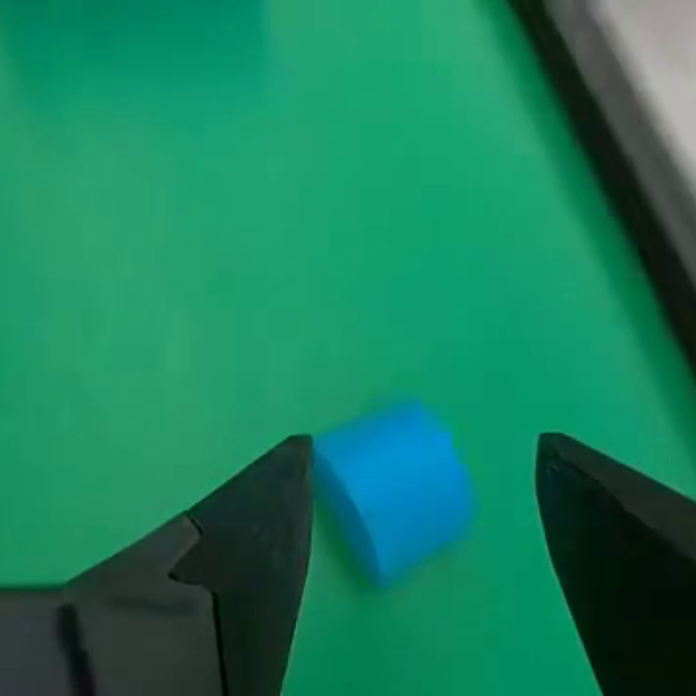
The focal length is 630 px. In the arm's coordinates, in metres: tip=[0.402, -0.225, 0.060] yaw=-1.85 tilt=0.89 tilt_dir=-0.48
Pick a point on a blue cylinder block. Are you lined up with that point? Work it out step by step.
Blue cylinder block: at (395, 490)
Going straight down, the gripper lands at: (365, 513)
Error right in the picture ≈ 0.007 m
Error up in the picture ≈ 0.006 m
Picture right, in the arm's axes = (cos(yaw), sin(yaw)) = (cos(-1.85), sin(-1.85)) = (-0.276, -0.961)
Picture up, in the arm's axes = (-sin(yaw), cos(yaw)) = (0.961, -0.276)
Move = error right × picture right + error up × picture up = 0.007 × (-0.276, -0.961) + 0.006 × (0.961, -0.276) = (0.004, -0.008) m
Goal = tip + move = (0.402, -0.225) + (0.004, -0.008) = (0.406, -0.233) m
Distance to move = √(0.004² + (-0.008)²) = 0.009 m
Lined up (within 0.02 m)? 0.009 < 0.02, so yes
